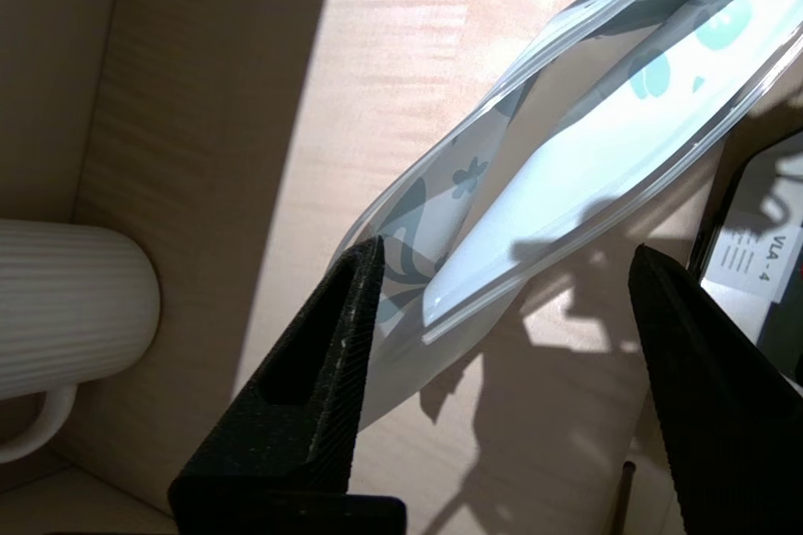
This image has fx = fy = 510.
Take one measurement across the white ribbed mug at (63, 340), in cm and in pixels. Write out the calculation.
Actual size ≈ 11.4 cm
Edge pixels: (63, 224), (63, 423)
Apparent size = 423 - 224 = 199 px
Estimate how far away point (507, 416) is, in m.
0.245
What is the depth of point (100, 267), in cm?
27.0
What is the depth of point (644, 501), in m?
0.990
